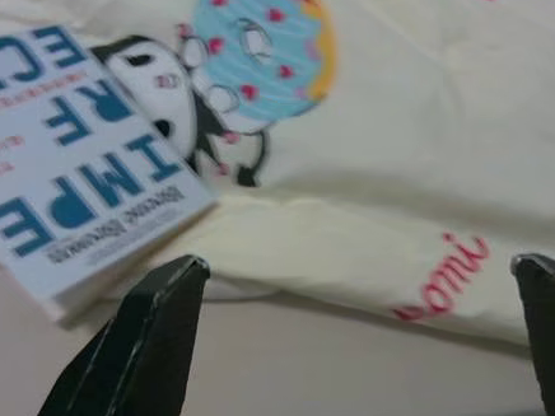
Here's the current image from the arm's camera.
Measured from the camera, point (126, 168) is 0.383 m away.
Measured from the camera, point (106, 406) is 0.067 m away.
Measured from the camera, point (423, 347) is 0.373 m away.
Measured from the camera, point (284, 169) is 0.376 m away.
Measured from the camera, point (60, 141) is 0.378 m away.
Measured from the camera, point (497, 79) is 0.392 m away.
